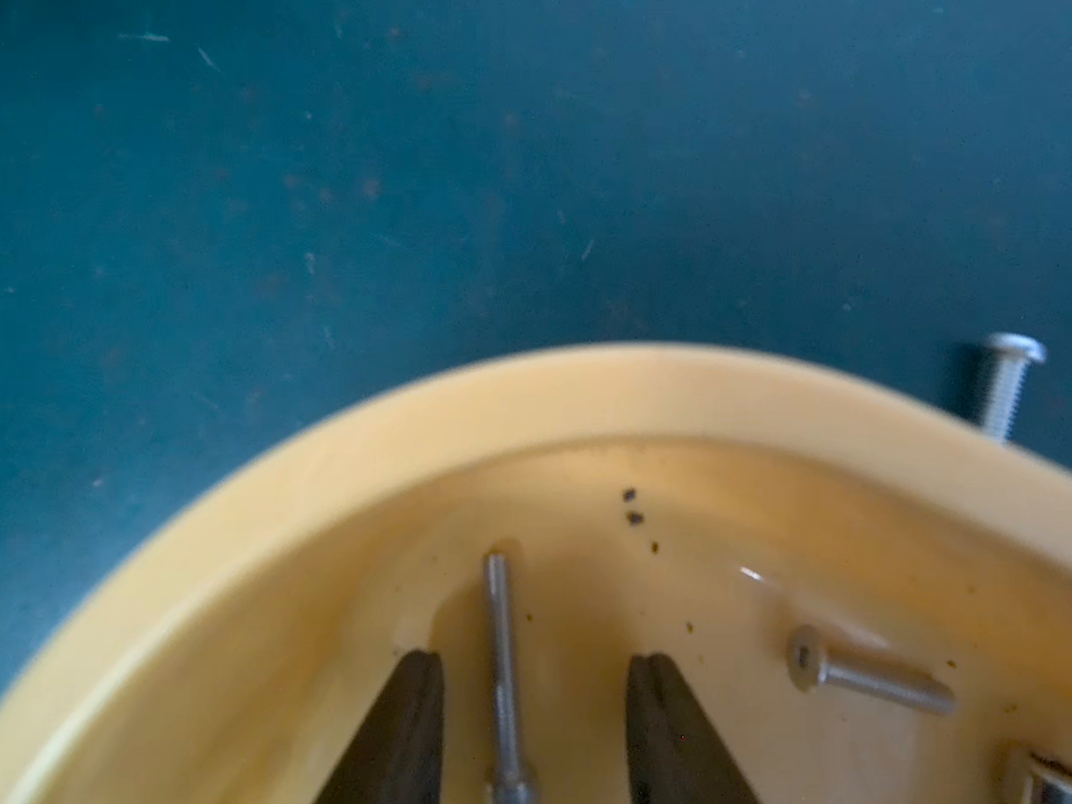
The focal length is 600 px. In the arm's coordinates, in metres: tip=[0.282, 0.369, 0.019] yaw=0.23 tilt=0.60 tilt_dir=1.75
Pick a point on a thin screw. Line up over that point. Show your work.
Thin screw: at (506, 689)
Going straight down, the gripper lands at: (522, 692)
Offset right in the image ≈ -0.003 m
Offset up in the image ≈ 0.001 m
Image right, in the arm's axes = (cos(yaw), sin(yaw)) = (cos(0.23), sin(0.23)) = (0.974, 0.228)
Image up, in the arm's axes = (-sin(yaw), cos(yaw)) = (-0.228, 0.974)
Move = offset right * image right + offset up * image up = -0.003 * (0.974, 0.228) + 0.001 * (-0.228, 0.974) = (-0.003, 0.000) m
Goal = tip + move = (0.282, 0.369) + (-0.003, 0.000) = (0.279, 0.369) m
Length of the move = sqrt((-0.003)^2 + 0.000^2) = 0.003 m
Lined up already (within 0.02 m)? 0.003 < 0.02, so yes
